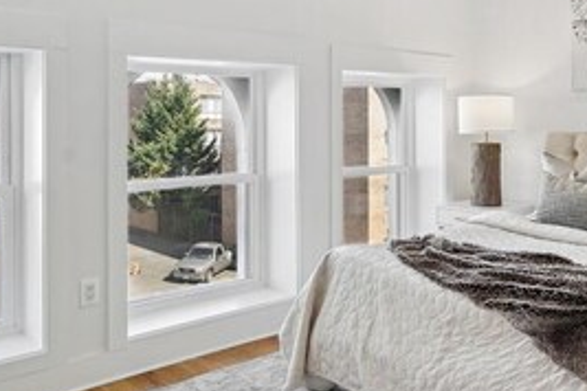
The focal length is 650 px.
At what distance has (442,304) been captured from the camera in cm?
228

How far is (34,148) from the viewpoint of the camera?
290 cm

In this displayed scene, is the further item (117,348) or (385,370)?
(117,348)

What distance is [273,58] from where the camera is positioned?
3386 millimetres

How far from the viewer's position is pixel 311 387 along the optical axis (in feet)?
9.46

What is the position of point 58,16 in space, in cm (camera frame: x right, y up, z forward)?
(-96, 75, 274)

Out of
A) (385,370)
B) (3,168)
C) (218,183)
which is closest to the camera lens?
(385,370)

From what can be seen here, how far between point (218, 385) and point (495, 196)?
2080 millimetres

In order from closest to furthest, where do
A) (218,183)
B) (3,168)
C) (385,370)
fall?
(385,370) → (3,168) → (218,183)

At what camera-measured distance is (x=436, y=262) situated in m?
2.52

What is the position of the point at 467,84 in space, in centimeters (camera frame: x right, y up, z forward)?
(124, 79, 447)

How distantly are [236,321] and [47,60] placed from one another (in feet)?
5.26

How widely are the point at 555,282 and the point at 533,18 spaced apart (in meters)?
2.52

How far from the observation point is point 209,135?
144 inches

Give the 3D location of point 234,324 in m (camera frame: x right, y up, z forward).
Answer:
(-0.29, -0.64, 3.52)

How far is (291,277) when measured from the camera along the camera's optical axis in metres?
3.75

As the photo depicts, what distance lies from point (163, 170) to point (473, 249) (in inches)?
65.5

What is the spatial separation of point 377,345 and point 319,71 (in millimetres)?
1673

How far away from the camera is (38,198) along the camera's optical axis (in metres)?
2.89

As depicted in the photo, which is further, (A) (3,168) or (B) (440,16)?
(B) (440,16)

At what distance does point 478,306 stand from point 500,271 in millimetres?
214

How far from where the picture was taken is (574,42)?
3.84 meters
